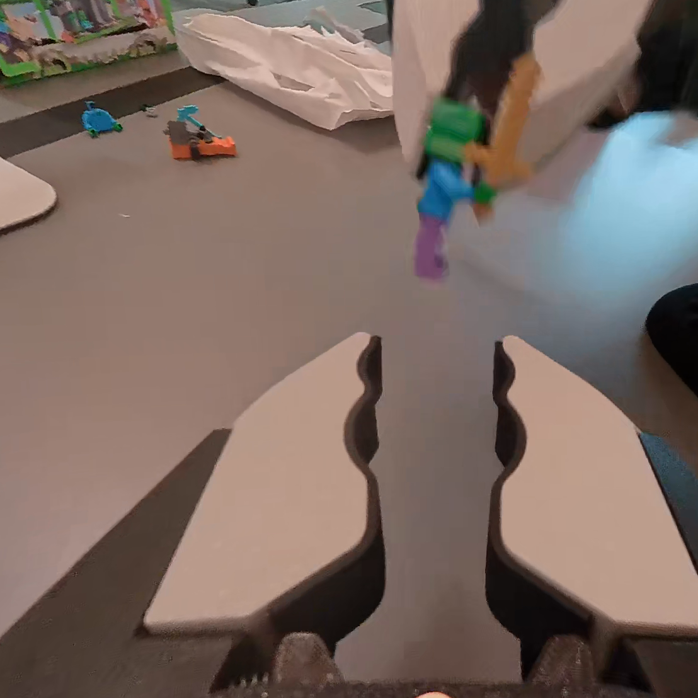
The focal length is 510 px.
the spot at (x=153, y=322) to the grey tabletop at (x=230, y=283) dist: 4.7 centimetres
depth to the grey tabletop at (x=230, y=283): 30.6 centimetres
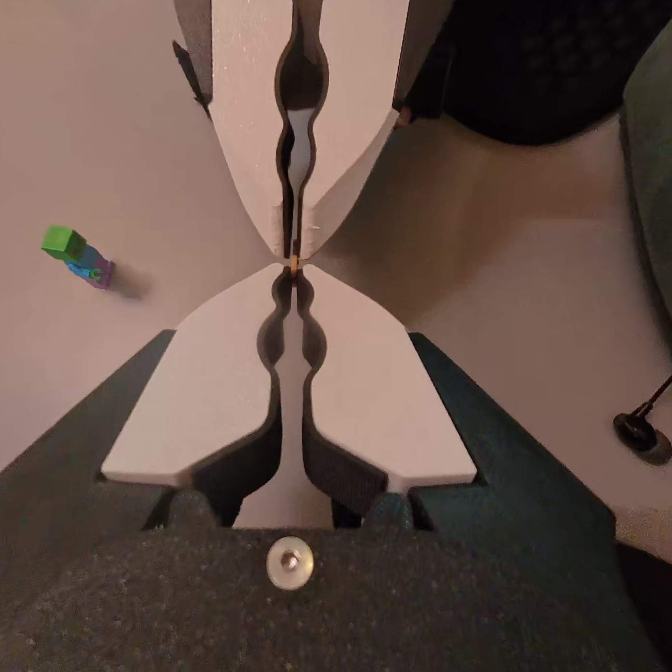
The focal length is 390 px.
the spot at (x=410, y=45) to the spot at (x=312, y=259) dist: 10.9 centimetres
depth to the spot at (x=528, y=268): 20.3 centimetres
